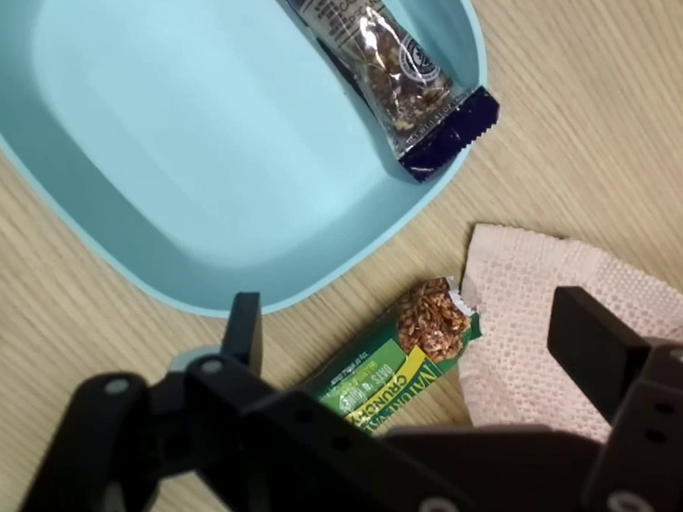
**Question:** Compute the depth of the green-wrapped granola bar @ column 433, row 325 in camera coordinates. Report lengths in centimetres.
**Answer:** 26.6

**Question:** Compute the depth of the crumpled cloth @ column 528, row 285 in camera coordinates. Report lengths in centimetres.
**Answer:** 29.1

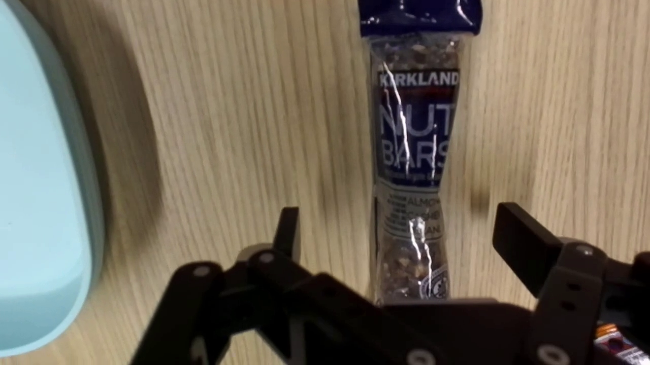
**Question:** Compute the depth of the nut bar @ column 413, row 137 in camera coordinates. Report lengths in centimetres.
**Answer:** 14.4

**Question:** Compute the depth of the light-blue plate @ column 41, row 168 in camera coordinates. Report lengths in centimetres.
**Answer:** 17.9

